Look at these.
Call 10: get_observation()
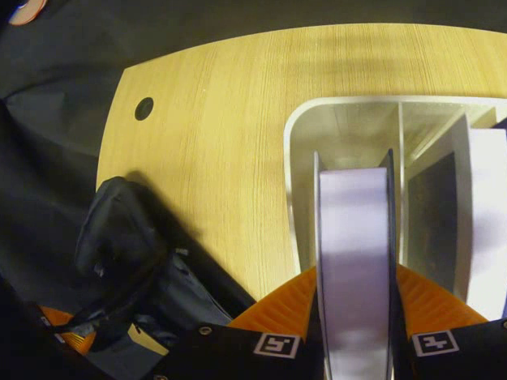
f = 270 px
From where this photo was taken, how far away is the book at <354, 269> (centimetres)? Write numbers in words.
eleven centimetres
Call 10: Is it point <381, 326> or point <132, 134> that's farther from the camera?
point <132, 134>
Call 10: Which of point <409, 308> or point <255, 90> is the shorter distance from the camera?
point <409, 308>
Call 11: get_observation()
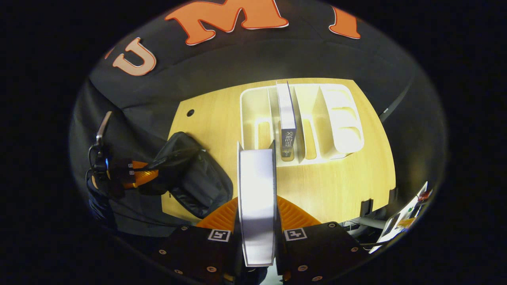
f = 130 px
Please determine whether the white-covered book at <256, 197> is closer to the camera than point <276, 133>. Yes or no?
yes
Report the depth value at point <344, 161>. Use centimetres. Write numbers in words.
thirty-nine centimetres
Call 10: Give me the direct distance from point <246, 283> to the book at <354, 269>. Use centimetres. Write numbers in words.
thirty-one centimetres
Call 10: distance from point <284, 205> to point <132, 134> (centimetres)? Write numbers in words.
thirty-eight centimetres
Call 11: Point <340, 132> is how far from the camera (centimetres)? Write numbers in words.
thirty-one centimetres
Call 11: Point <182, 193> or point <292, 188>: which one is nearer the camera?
point <292, 188>
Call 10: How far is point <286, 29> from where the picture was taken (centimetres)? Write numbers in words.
forty centimetres
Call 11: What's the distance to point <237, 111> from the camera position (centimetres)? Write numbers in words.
fifty-eight centimetres
